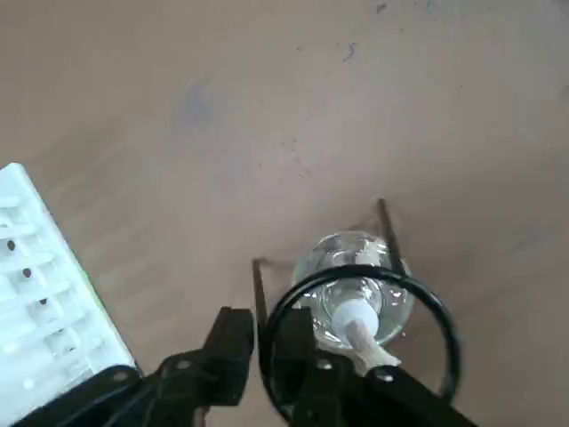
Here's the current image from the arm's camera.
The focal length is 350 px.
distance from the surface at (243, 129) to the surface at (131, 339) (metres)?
0.205 metres

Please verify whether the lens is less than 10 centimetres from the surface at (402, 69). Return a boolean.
False

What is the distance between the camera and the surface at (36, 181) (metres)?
0.298 metres

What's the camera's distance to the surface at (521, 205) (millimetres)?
240 millimetres

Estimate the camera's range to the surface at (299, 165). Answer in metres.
0.262 metres

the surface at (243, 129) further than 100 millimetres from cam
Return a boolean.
True

